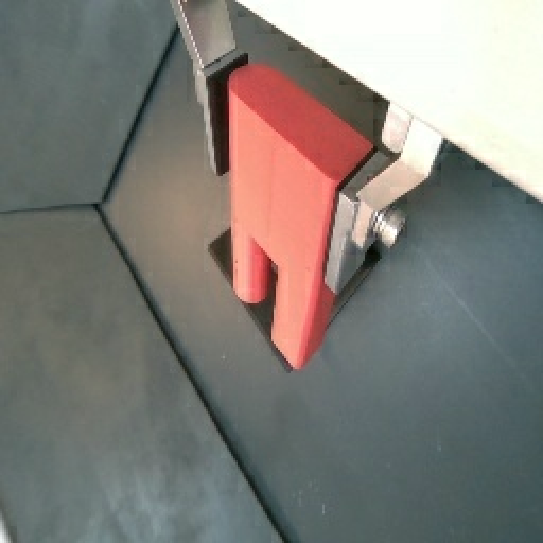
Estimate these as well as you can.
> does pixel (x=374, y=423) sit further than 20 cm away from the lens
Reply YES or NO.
YES.
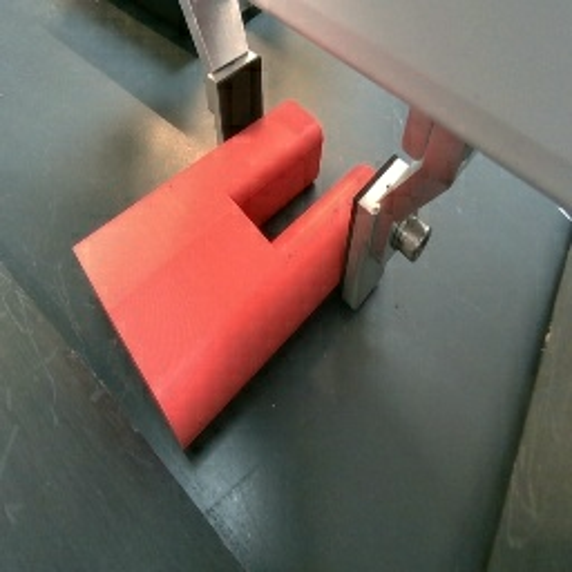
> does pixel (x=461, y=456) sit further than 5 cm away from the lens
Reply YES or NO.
YES.
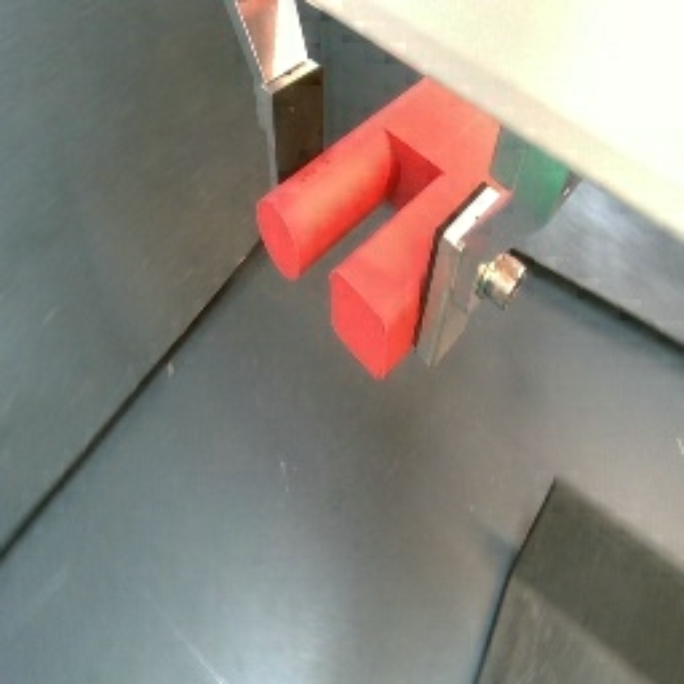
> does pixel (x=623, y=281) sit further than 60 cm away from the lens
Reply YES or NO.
NO.
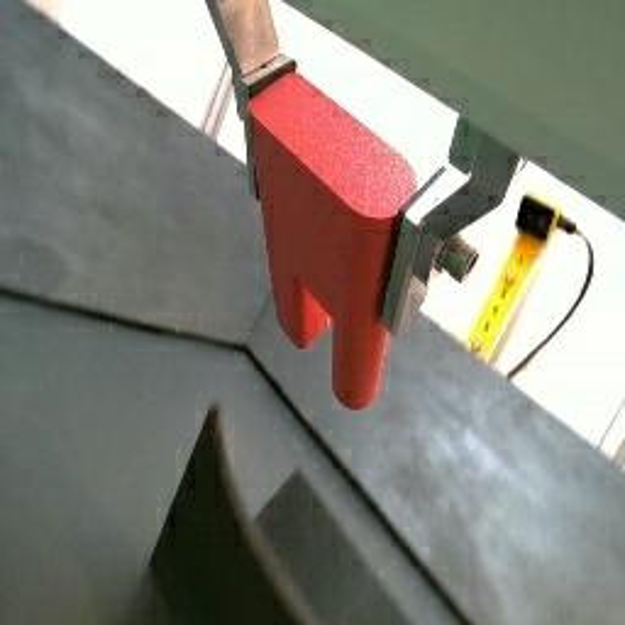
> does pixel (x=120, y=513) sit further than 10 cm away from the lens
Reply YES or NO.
YES.
